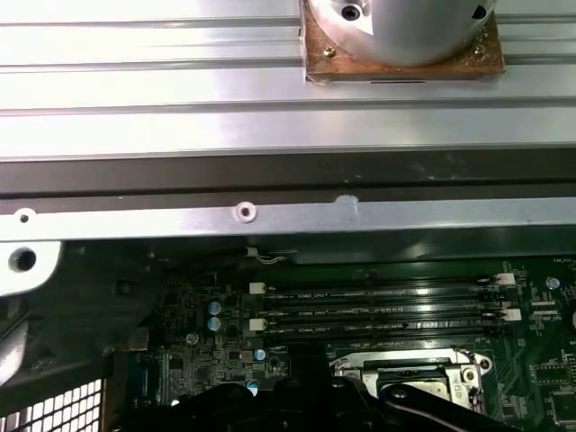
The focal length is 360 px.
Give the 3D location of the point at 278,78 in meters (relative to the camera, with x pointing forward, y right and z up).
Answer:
(0.281, -0.006, 0.111)

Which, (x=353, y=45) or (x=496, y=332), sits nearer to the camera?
(x=496, y=332)

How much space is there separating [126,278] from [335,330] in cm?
12.7

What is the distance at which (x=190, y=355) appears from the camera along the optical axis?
21.3cm

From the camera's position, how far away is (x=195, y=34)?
0.955 feet

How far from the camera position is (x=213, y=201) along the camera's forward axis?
0.267 feet

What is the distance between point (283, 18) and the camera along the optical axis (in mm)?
295

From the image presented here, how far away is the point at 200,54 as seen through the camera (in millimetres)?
286

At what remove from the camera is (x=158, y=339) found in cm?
21.4

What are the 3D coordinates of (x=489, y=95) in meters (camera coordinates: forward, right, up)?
(0.280, 0.161, 0.098)

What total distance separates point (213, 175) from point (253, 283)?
13.4 cm

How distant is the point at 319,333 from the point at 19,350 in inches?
6.08

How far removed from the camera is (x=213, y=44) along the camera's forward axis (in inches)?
11.36

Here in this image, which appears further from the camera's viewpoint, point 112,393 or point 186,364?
point 186,364

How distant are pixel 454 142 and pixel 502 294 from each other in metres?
0.120

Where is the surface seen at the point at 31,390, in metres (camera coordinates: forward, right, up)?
(0.125, -0.091, -0.061)

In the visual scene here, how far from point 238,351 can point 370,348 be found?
7.9 cm

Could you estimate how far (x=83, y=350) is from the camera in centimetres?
13.4

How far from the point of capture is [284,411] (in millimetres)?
96

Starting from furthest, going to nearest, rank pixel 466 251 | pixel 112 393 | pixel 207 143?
pixel 207 143 > pixel 466 251 > pixel 112 393

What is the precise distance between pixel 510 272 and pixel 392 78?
0.166m

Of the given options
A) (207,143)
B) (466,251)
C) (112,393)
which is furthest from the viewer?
(207,143)

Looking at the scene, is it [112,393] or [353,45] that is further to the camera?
[353,45]
